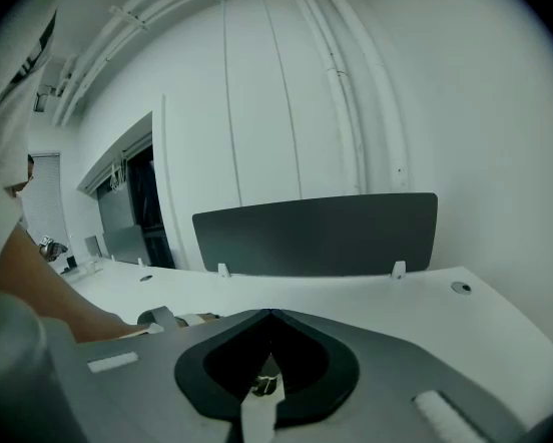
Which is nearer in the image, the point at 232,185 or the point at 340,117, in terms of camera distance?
the point at 340,117

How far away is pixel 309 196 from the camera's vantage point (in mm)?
676

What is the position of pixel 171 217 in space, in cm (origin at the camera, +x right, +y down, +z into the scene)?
(-63.8, -2.7, 81.1)

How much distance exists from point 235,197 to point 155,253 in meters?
1.391

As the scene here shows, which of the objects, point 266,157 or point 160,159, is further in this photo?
point 160,159

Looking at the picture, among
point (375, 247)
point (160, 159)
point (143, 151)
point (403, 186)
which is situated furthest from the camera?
point (143, 151)

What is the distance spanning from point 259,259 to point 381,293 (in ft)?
1.232

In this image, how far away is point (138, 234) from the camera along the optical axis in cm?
65.9

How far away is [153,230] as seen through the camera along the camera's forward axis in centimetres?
127.8

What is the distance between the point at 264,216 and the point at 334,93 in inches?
23.04

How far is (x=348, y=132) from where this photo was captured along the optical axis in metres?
0.510

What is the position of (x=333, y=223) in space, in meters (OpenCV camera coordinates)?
(0.155, 0.003, 0.402)

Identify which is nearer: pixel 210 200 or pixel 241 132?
pixel 241 132

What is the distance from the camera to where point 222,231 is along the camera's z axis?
1.616ft

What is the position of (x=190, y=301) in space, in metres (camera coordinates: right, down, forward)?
(-0.276, 0.255, 0.410)

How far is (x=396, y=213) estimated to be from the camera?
1.155 ft

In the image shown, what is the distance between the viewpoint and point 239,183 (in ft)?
2.394

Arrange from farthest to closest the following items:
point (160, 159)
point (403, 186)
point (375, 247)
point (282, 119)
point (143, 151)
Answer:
point (143, 151) > point (160, 159) > point (282, 119) > point (403, 186) > point (375, 247)

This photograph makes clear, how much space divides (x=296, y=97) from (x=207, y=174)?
58.5 centimetres

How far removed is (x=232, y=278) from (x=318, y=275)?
0.301 meters

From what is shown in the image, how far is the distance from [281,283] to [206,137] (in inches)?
31.36

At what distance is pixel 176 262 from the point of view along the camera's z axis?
86.0cm

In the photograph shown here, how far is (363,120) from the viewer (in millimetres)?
555
